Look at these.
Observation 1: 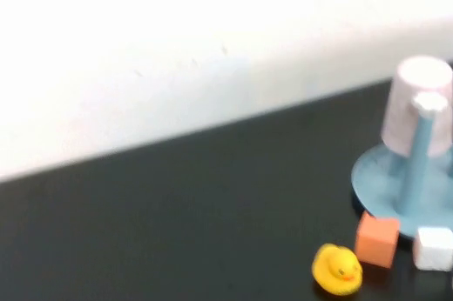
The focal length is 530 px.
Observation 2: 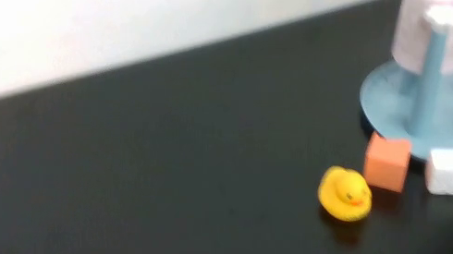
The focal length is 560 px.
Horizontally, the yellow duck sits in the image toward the right.
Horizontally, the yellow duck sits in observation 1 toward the right.
